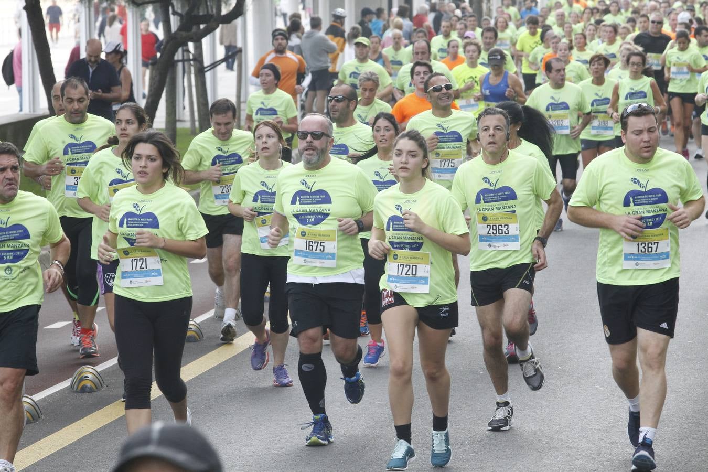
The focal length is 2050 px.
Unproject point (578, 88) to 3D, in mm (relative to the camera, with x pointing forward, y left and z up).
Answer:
(23911, -2620, 1715)

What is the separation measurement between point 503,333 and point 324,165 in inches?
189

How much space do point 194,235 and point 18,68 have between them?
2268 centimetres

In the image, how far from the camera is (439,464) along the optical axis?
11.1m

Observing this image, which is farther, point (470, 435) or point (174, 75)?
point (174, 75)

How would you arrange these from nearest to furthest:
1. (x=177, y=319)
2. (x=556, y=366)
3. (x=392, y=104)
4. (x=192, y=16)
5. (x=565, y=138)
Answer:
(x=177, y=319)
(x=556, y=366)
(x=565, y=138)
(x=192, y=16)
(x=392, y=104)

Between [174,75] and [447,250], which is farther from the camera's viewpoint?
[174,75]

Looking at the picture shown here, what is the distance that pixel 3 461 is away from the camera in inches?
409

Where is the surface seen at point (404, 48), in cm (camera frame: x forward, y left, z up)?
(3955, -98, 362)

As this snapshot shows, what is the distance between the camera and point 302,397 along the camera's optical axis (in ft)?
45.5

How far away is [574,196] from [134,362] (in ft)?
8.76

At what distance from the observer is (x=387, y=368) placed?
49.6 feet

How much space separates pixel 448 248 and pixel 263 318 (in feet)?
11.8

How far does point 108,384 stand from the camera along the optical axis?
14.5m

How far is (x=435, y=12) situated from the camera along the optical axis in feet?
190

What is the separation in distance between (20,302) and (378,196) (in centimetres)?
209

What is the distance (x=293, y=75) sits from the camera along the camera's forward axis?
30937mm

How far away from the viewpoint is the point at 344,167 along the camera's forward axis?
12348mm

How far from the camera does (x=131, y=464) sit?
3790 millimetres

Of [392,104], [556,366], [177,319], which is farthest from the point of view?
[392,104]

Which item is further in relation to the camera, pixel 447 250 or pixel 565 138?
pixel 565 138

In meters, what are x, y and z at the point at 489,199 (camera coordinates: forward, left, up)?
(12.80, -0.84, 0.23)

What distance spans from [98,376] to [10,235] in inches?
133
